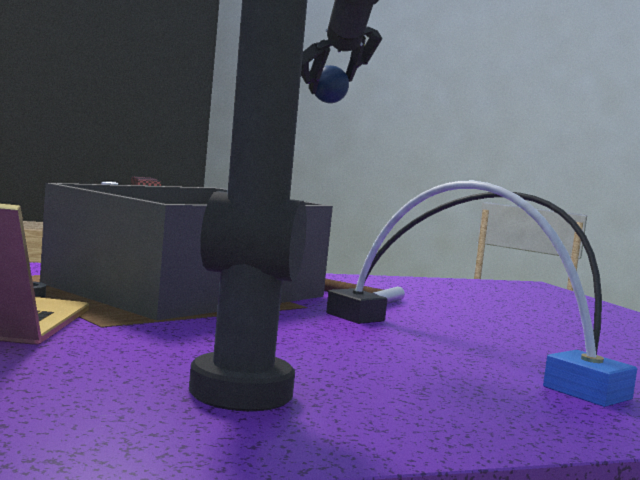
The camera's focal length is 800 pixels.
What's the grasp width for the ball at (x=332, y=85)?
A. 29 mm
B. 45 mm
B
